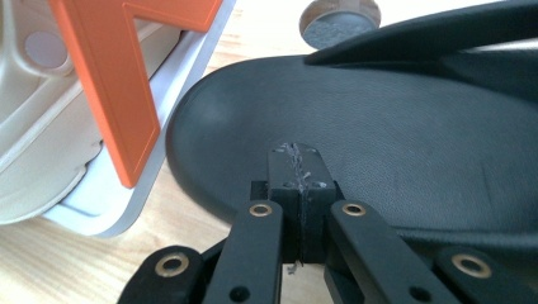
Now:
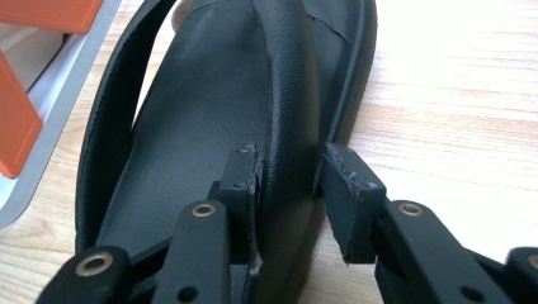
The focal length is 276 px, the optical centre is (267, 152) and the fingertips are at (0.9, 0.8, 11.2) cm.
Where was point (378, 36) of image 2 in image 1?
out of view
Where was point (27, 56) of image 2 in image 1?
[149, 52]
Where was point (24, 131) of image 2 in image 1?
[146, 137]
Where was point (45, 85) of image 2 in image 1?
[162, 81]
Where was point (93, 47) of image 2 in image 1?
[210, 46]
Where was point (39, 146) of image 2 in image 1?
[155, 154]
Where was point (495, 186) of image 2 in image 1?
out of view
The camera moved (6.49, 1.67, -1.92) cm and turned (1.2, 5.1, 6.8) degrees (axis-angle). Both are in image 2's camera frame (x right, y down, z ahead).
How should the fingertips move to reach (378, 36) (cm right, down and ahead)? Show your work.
Same point in image 1: out of view, so can't triangulate
Estimated depth ≈ 15.8 cm
Right of the camera = (x - centre x) × depth / focal length = (378 - 267) × 15.8 / 276 = 6.4 cm
Down from the camera = (y - centre y) × depth / focal length = (36 - 152) × 15.8 / 276 = -6.6 cm
Offset = (right, down, depth) - fingertips = (6.4, -6.6, 15.8) - (0.9, 0.8, 11.2) = (5.5, -7.4, 4.6) cm
Between the fingers? no
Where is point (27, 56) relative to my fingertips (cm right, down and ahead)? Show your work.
Same point in image 1: (149, 52)
Lens distortion: small
With the camera's turn undone = (149, 52) rotated by (-1.2, -5.1, -6.8) degrees = (108, 71)
Parallax in x = 108 - 27 = 81 px
Pixels from centre = 108 - 267 = -159 px
Depth = (focal length × move right - pixels from centre × move ahead) / parallax = (276 × 6.49 - (-159) × (-1.92)) / 81 = (1791.24 - 305.28) / 81 = 1485.96 / 81 = 18.3 cm
Right of the camera ≈ -16.1 cm
Down from the camera ≈ -6.5 cm
Offset = (right, down, depth) - fingertips = (-16.1, -6.5, 18.3) - (0.9, 0.8, 11.2) = (-17.0, -7.3, 7.1) cm
Between the fingers? no
